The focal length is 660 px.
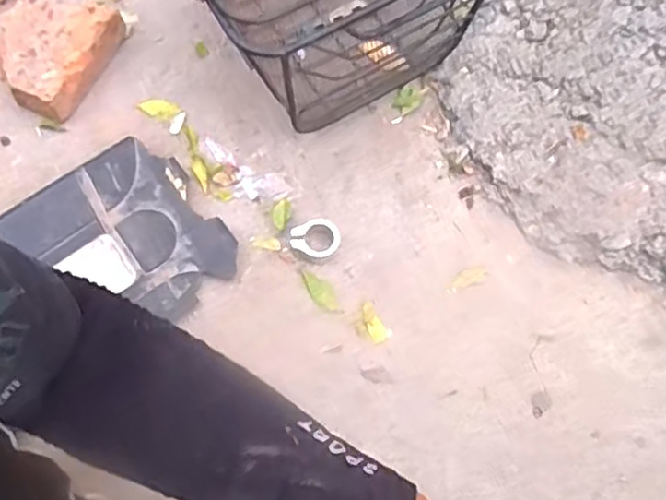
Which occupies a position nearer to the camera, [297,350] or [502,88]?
[297,350]

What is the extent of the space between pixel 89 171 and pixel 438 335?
0.42m

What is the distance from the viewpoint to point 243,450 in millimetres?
317

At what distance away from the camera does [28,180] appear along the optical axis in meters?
0.75

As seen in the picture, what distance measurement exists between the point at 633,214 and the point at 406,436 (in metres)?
0.33

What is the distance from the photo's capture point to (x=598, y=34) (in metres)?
0.76

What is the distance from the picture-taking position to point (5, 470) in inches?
14.71

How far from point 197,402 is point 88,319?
6.6 centimetres

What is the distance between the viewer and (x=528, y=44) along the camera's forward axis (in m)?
0.78

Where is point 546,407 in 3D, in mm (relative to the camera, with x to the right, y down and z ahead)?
(214, 157, 675)

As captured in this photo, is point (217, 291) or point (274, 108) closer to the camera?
point (217, 291)

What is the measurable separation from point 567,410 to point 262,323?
321 millimetres

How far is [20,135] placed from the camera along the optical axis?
76.5 cm

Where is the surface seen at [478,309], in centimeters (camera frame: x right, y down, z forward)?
(15.3, 6.3, 70.7)

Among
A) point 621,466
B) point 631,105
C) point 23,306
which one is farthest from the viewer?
point 631,105

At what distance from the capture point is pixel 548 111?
75.0 centimetres

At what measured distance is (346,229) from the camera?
734 mm

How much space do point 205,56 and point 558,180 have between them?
1.448 feet

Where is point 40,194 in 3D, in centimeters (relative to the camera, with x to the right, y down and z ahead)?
(-32.7, -6.2, 73.0)

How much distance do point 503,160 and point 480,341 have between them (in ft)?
0.67

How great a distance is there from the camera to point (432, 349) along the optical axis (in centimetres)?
69.2

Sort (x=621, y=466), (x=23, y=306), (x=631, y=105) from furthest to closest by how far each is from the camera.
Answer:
(x=631, y=105), (x=621, y=466), (x=23, y=306)

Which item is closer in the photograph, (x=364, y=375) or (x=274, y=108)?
(x=364, y=375)
